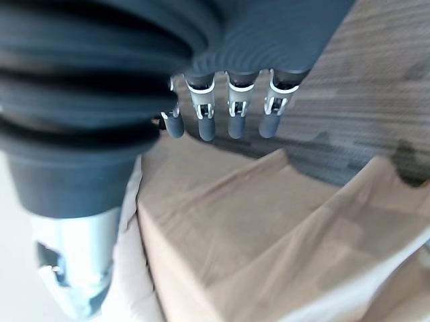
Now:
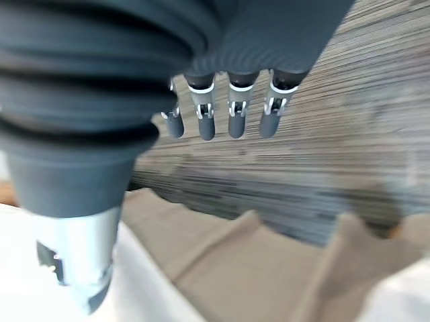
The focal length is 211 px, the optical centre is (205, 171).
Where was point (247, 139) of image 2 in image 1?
hidden
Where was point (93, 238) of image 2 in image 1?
on the gripper
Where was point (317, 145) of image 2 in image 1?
[366, 90]
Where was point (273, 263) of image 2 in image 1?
[294, 195]
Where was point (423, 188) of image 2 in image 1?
out of view
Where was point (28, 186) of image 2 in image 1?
on the gripper
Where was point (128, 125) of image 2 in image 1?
on the gripper
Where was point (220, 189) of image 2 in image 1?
[252, 135]
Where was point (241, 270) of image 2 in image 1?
[264, 196]
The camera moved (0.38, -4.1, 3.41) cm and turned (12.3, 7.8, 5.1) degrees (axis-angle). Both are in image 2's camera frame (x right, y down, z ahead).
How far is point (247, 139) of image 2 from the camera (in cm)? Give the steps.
Match in image 1: hidden, so can't triangulate
Depth by eye ≈ 72.4 cm
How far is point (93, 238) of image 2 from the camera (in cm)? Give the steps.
Match in image 1: it moves with the camera, so can't triangulate
Depth by eye ≈ 8.2 cm
